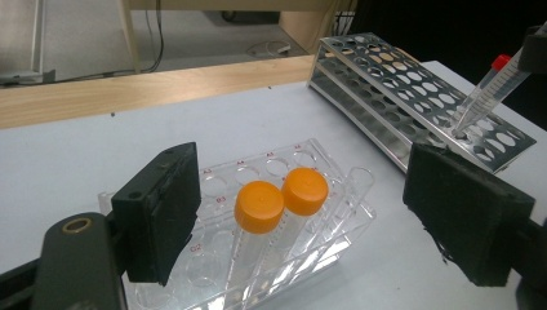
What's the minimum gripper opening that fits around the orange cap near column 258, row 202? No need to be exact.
2 centimetres
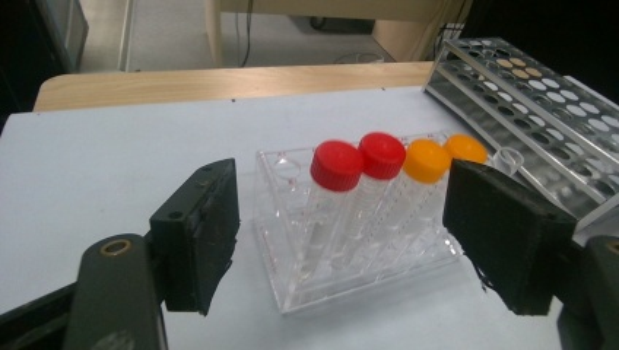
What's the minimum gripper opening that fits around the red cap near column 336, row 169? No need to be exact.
2 centimetres
